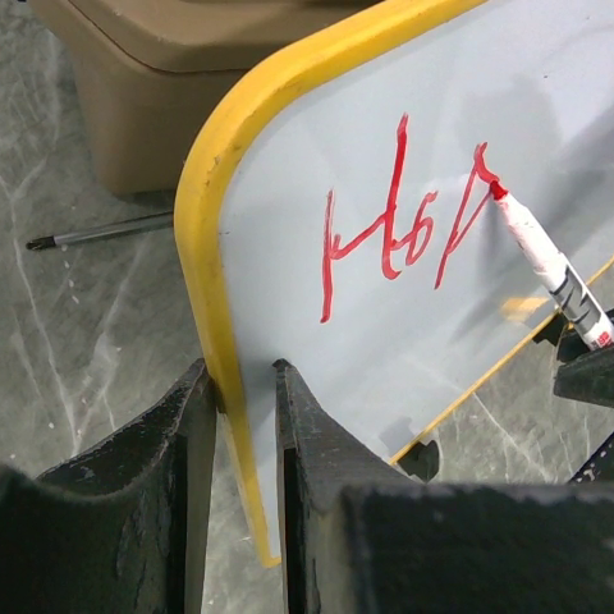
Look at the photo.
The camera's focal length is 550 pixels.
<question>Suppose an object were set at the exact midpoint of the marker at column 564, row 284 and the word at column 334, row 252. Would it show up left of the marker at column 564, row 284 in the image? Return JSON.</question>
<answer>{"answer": "yes"}</answer>
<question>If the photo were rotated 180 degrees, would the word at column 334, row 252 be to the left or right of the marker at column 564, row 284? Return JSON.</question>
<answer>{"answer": "right"}</answer>
